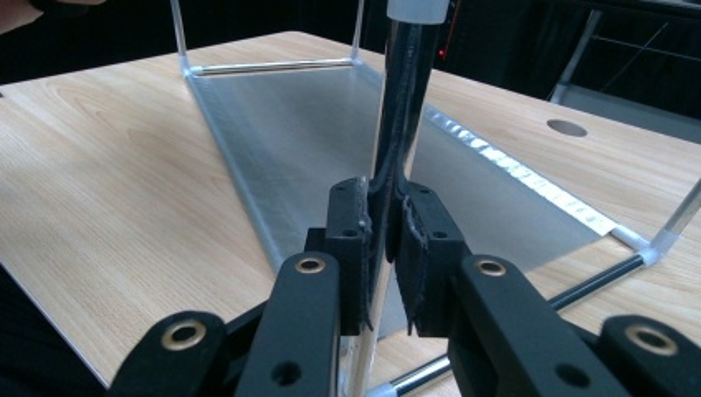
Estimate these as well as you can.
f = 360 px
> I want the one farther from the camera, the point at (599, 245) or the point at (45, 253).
The point at (599, 245)
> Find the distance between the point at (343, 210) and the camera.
8.9cm
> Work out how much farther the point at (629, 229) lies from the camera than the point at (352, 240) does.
22.0cm
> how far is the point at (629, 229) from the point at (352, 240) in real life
32.0cm
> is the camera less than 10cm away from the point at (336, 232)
Yes
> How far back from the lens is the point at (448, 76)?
59.1cm
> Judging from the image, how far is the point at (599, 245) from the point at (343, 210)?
27.6cm
